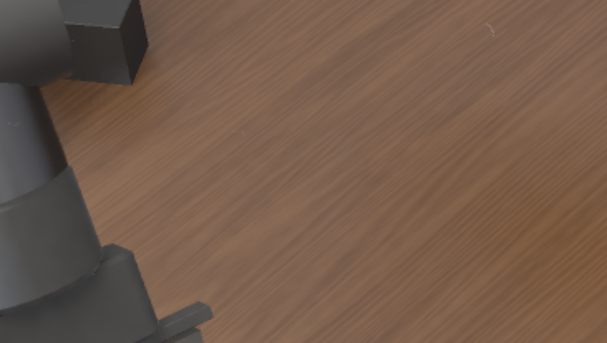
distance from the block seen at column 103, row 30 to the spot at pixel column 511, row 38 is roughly 1 ft
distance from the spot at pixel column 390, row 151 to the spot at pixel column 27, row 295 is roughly 2 ft
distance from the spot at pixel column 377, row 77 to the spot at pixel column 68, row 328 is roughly 2 ft
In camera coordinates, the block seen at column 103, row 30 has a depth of 4 ft.
